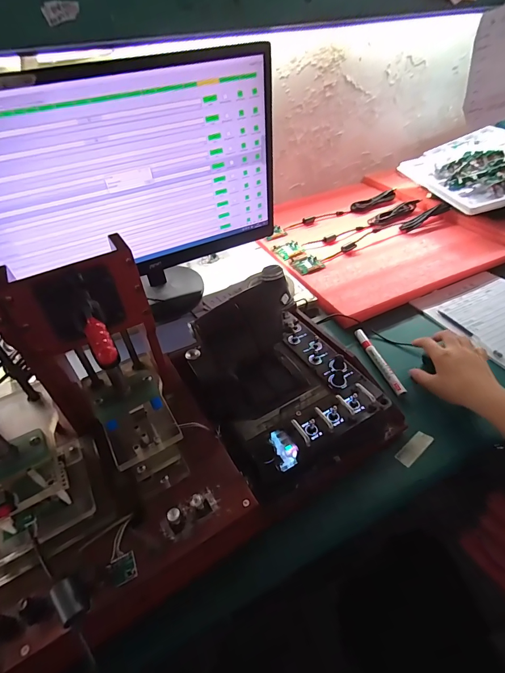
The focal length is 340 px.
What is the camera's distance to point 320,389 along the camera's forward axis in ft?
1.442

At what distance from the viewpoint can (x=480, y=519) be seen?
0.530 metres

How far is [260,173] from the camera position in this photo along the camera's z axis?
0.614 metres

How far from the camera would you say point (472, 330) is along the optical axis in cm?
57.6

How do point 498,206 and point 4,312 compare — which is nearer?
point 4,312

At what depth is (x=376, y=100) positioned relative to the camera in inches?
34.89

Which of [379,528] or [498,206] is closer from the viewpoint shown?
[379,528]

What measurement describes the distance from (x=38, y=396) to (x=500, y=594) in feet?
2.281

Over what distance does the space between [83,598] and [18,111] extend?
0.537 meters

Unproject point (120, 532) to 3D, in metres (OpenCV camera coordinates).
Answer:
(-0.122, 0.182, 0.319)

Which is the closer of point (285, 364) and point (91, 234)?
point (285, 364)

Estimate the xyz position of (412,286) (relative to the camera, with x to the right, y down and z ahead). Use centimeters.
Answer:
(29.5, -9.1, 63.3)

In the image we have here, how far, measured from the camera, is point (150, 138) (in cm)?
50.9

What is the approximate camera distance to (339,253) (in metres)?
0.739

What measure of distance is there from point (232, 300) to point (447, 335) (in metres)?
0.320

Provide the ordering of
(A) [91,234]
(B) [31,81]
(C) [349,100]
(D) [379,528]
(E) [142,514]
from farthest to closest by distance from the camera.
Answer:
(C) [349,100]
(D) [379,528]
(A) [91,234]
(B) [31,81]
(E) [142,514]

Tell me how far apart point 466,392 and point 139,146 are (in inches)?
22.39

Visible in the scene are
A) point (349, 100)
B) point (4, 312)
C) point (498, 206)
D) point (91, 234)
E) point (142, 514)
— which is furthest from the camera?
point (349, 100)

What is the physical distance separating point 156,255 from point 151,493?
41.6 centimetres

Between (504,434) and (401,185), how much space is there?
761 millimetres

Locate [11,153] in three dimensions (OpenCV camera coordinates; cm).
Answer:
(-31.9, -24.2, 45.4)

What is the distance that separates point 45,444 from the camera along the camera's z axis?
0.313 metres

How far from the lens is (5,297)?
270 mm
